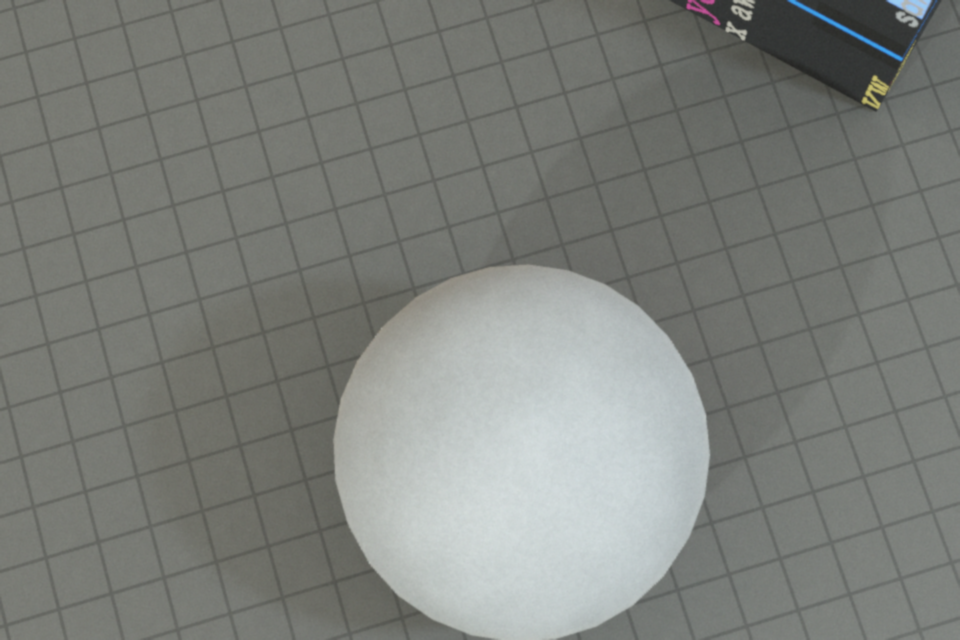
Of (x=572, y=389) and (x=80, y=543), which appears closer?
(x=572, y=389)

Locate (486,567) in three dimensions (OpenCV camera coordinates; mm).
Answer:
(1, 41, 332)

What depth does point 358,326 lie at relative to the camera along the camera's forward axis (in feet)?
1.315

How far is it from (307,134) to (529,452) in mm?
113

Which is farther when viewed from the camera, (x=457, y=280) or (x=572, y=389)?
(x=457, y=280)

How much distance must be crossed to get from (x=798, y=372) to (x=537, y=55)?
3.34 inches

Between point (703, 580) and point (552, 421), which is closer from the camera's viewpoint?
point (552, 421)

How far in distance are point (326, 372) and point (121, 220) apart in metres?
0.053

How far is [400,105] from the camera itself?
414mm

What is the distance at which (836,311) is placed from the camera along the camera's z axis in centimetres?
40.1

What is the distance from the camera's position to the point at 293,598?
1.266 feet

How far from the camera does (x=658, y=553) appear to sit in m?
0.341

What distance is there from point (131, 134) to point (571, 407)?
0.131 meters

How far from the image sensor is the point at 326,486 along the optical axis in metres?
0.392

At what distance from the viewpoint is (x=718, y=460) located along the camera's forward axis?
393mm

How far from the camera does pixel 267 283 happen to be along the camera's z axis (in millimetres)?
403

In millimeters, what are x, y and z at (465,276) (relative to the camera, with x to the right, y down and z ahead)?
(-3, -8, 354)
